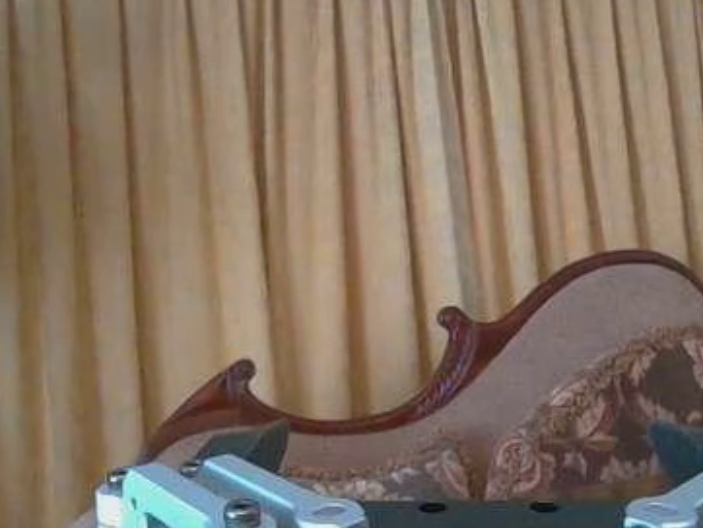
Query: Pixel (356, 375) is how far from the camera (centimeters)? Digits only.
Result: 250.6
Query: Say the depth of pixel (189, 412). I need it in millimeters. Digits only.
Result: 1917
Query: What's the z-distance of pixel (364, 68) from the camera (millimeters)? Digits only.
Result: 2547
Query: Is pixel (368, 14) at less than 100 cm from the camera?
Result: No
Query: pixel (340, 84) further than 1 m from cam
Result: Yes
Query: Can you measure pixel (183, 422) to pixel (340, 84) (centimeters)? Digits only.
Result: 122.1
